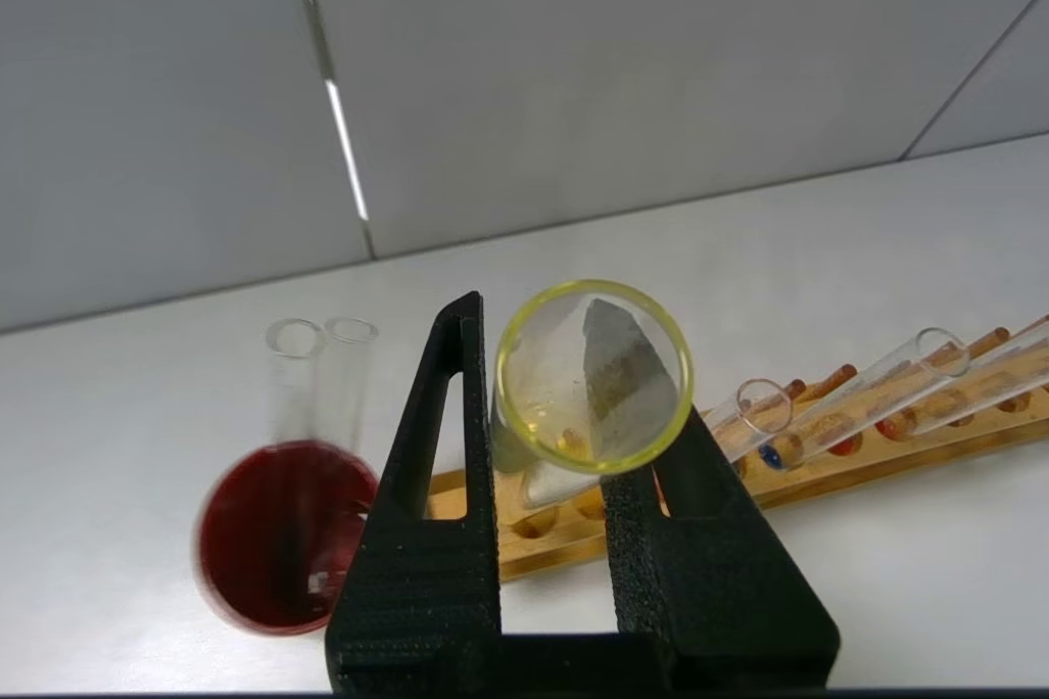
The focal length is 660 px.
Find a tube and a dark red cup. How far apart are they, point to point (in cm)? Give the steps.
Tube: at (995, 375), depth ~ 31.3 cm
Dark red cup: at (282, 520), depth ~ 33.4 cm
Difference in the image plane ~ 35.6 cm
Depth difference = 33.4 - 31.3 = 2.1 cm
Distance = sqrt(difference in the image plane**2 + depth difference**2) = sqrt(35.6**2 + 2.1**2) = 35.7 cm
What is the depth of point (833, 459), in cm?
30.2
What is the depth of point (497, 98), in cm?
34.4
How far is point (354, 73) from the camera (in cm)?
31.0
